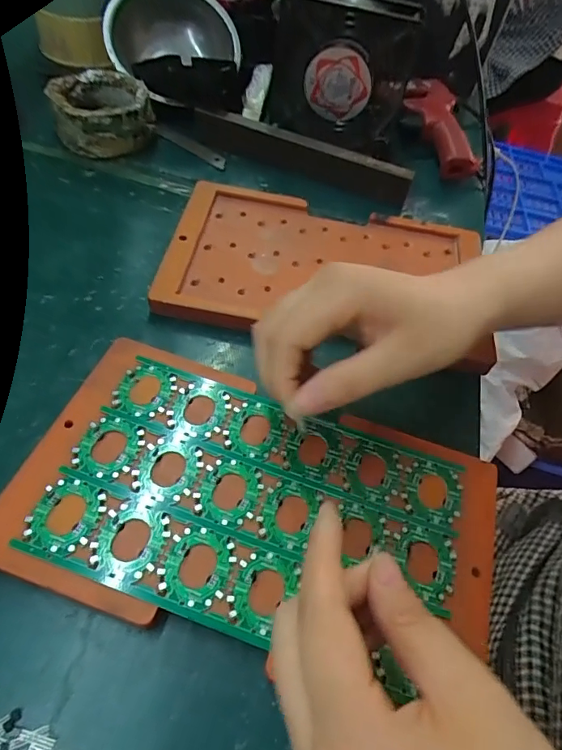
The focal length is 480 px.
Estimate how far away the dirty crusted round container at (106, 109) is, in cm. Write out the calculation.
Opposite edges: (53, 116), (155, 116)
Actual span ≈ 9.4 cm
Apparent span = 155 - 53 = 102 px
Depth = focal length · actual span / apparent span = 480 · 9.4 / 102 = 44.2 cm
